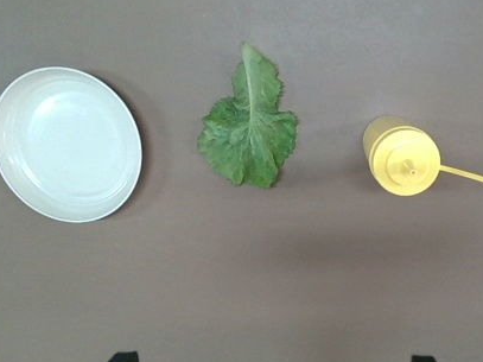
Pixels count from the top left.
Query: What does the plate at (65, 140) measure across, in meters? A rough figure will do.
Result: approx. 0.20 m
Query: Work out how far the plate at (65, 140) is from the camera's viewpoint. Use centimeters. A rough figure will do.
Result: approx. 60 cm
